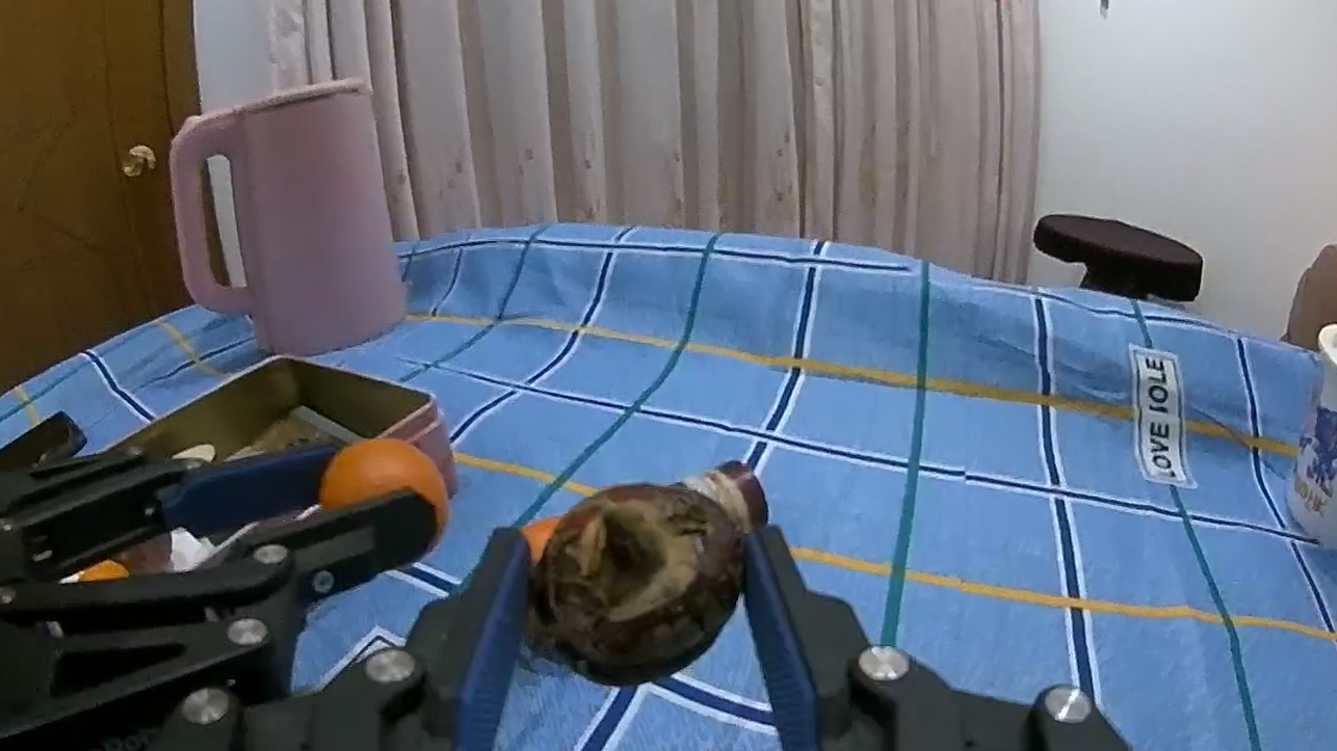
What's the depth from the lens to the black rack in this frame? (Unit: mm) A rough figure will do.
no black rack in view
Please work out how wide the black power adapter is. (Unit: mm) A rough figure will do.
not in frame
